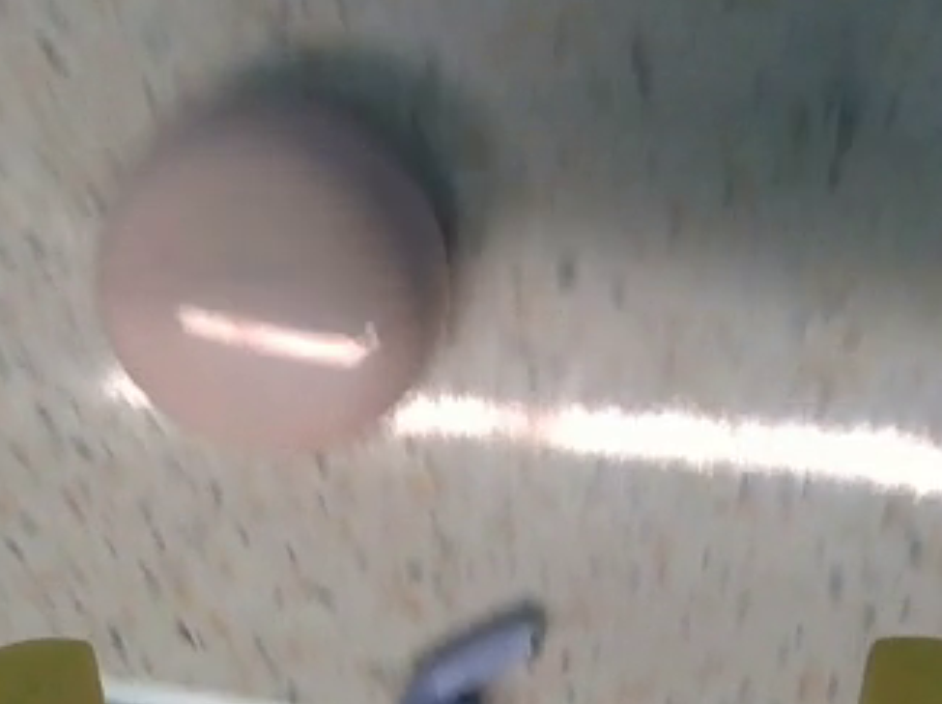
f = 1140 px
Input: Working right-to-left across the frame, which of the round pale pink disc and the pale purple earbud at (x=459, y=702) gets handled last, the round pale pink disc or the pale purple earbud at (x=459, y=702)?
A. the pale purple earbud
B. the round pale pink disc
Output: B
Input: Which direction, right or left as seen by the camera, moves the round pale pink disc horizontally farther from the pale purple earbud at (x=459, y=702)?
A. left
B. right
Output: A
